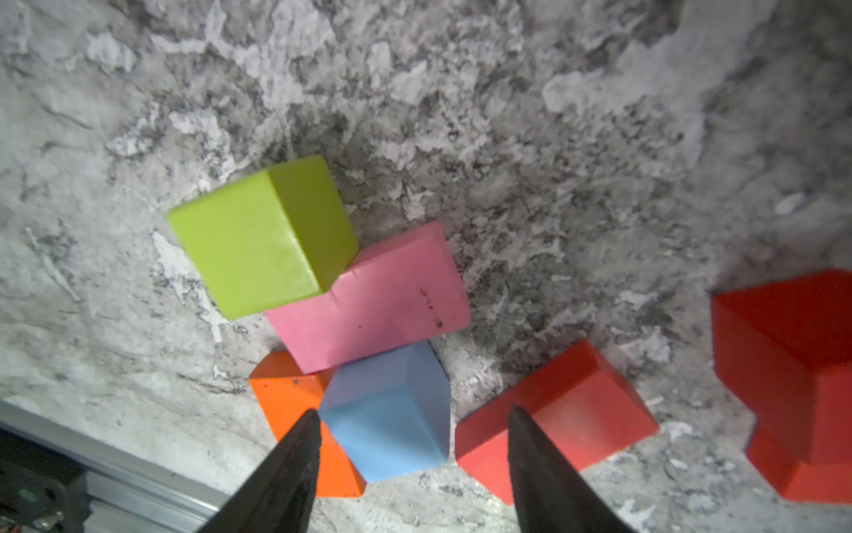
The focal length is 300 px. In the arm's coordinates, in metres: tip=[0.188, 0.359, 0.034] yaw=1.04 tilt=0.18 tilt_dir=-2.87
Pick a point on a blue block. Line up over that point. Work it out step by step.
Blue block: pixel (386, 400)
Spot straight below the gripper: (416, 428)
Gap right in the picture ≈ -0.008 m
Gap up in the picture ≈ 0.015 m
Picture right, in the arm's axes = (cos(yaw), sin(yaw)) = (cos(1.04), sin(1.04)) = (0.506, 0.862)
Picture up, in the arm's axes = (-sin(yaw), cos(yaw)) = (-0.862, 0.506)
Move = gap right · picture right + gap up · picture up = -0.008 · (0.506, 0.862) + 0.015 · (-0.862, 0.506) = (-0.017, 0.001) m
Target = tip + move = (0.188, 0.359) + (-0.017, 0.001) = (0.171, 0.360) m
Distance to move = √((-0.017)² + 0.001²) = 0.017 m
Lined up before the move (within 0.02 m)? 0.017 < 0.02, so yes
